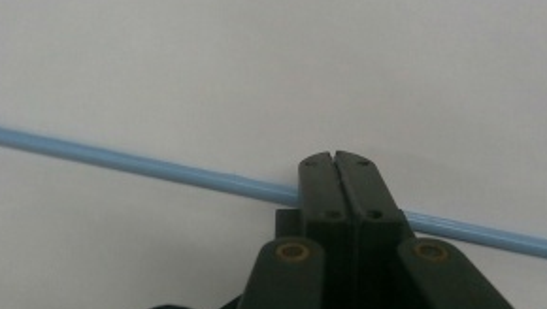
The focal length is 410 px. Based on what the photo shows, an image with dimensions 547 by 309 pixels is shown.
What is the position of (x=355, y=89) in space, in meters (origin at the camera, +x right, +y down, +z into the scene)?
(0.024, -0.019, 0.121)

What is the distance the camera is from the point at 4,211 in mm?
120

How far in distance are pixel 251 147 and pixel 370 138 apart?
3.4 centimetres

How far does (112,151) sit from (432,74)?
97mm

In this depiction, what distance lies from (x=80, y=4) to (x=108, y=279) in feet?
0.284

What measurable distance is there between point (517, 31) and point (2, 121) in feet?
0.519

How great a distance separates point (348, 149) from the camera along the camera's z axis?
0.116 metres

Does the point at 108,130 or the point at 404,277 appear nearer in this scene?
the point at 404,277

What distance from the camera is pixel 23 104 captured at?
0.420 ft

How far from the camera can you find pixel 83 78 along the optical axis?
0.129 m

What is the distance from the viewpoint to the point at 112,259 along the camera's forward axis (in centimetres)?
11.4

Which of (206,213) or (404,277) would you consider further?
(206,213)

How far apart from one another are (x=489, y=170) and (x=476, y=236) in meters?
0.019

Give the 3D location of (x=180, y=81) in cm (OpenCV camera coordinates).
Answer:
(-2.8, -2.2, 12.6)

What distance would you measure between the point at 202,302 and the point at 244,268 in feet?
0.045

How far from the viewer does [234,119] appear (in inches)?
4.79

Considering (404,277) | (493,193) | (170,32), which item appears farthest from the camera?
(170,32)

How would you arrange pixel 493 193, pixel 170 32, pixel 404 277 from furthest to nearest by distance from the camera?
pixel 170 32 > pixel 493 193 > pixel 404 277

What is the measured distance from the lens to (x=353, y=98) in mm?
120

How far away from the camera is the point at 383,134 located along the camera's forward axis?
11.7 centimetres

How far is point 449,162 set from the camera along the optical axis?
113 mm

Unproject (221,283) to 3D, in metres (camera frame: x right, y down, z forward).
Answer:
(-0.014, 0.035, 0.110)

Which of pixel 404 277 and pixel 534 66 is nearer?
pixel 404 277
